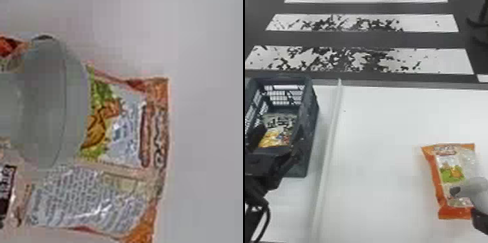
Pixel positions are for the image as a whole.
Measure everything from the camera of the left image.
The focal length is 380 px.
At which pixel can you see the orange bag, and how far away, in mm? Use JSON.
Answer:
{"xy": [88, 198], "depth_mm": 305}

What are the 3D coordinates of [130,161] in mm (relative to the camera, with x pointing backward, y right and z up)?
(-321, 6, -33)

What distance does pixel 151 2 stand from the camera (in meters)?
0.43

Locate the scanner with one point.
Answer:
[53, 102]

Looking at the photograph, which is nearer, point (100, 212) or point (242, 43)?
point (100, 212)

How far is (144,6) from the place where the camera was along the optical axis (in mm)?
422

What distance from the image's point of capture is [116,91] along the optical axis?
0.31m

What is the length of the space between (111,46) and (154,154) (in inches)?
4.96

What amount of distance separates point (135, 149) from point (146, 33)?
0.518 ft

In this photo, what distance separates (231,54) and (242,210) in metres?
0.20

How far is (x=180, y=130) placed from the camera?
0.45 meters

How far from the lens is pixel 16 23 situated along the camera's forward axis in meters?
0.33

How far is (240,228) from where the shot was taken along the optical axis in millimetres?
505

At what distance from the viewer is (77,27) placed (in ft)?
1.22

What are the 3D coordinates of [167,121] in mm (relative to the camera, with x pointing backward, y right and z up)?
(-367, 42, 1)

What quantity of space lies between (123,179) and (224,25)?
0.919 feet

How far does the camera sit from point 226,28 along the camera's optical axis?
50.1cm

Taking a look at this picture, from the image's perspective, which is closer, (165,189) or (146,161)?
(146,161)

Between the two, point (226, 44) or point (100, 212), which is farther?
point (226, 44)
